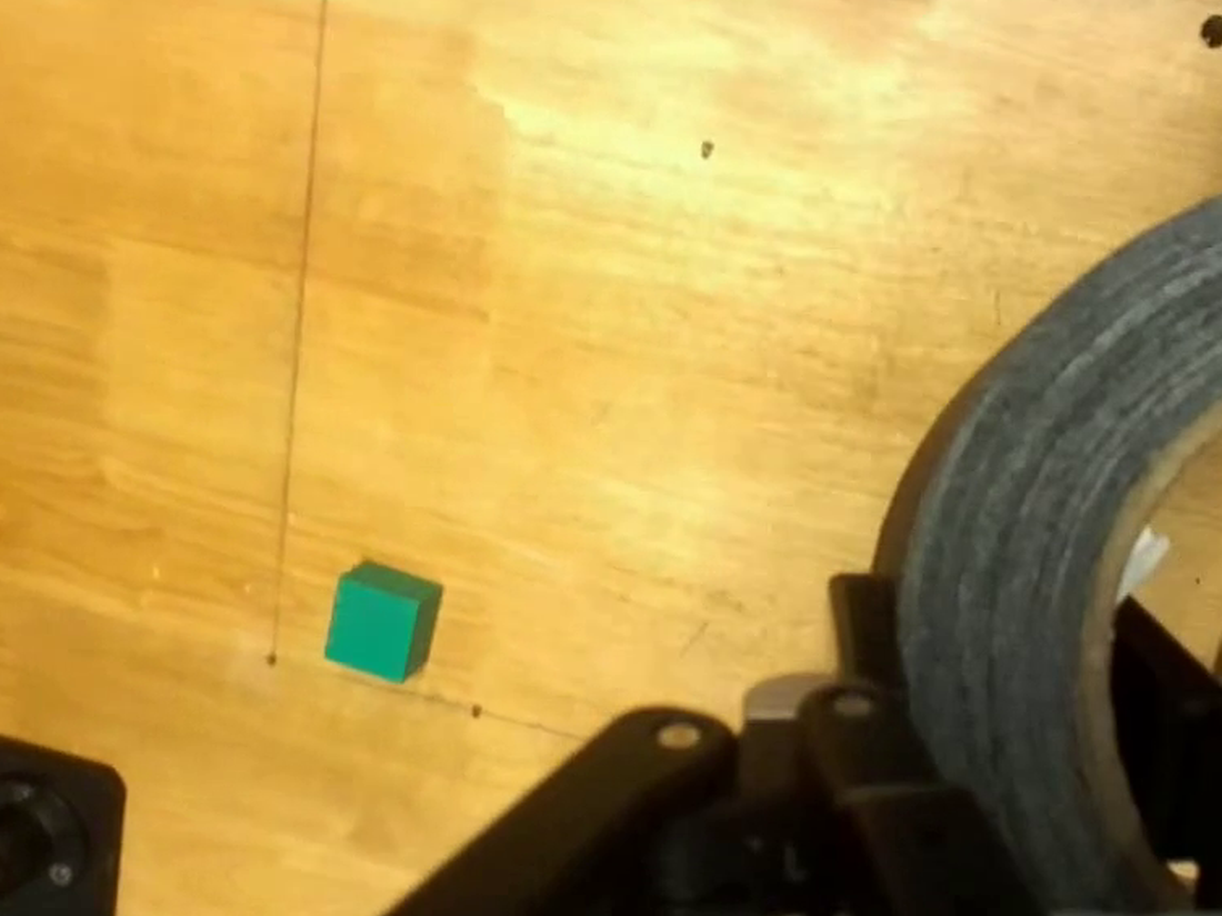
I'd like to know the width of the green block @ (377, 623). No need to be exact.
Approximately 4 centimetres
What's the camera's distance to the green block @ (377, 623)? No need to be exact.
Approximately 44 centimetres
